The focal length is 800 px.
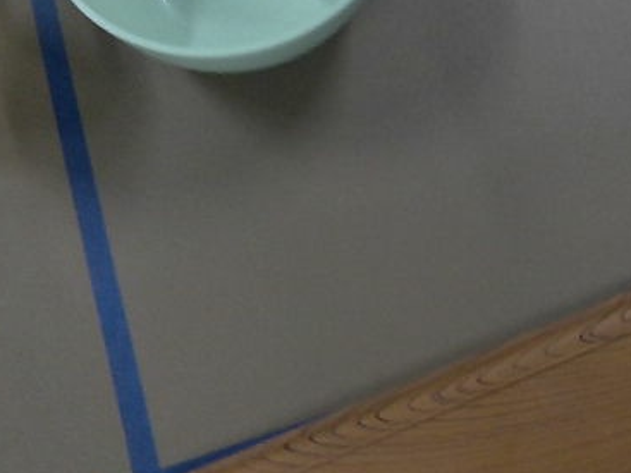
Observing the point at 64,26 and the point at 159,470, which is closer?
the point at 159,470

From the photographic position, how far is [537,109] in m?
0.329

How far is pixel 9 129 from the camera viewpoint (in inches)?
13.78

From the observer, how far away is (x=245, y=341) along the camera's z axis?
319 millimetres

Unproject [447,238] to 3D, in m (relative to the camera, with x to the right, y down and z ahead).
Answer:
(0.053, 0.001, 0.320)

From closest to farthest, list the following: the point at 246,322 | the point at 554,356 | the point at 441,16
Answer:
the point at 554,356 → the point at 246,322 → the point at 441,16

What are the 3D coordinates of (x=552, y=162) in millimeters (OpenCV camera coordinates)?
(98, -30, 323)

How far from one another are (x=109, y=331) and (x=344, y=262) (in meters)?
0.096

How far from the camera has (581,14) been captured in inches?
13.26

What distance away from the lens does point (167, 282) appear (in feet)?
1.076

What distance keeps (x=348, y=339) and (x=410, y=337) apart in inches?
0.95

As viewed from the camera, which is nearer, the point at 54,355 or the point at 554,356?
the point at 554,356

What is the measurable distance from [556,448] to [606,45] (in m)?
0.170

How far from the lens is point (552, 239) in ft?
1.036

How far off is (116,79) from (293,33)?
102 mm

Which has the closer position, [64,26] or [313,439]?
[313,439]

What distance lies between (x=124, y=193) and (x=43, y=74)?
0.219 ft

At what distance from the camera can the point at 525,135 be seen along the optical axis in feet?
1.074

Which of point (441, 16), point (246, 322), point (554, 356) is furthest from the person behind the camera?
point (441, 16)

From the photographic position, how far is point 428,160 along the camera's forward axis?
0.329 meters

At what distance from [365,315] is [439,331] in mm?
30

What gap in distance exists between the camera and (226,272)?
0.326 metres

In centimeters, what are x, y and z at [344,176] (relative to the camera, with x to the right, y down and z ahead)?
(1.2, -2.5, 33.1)
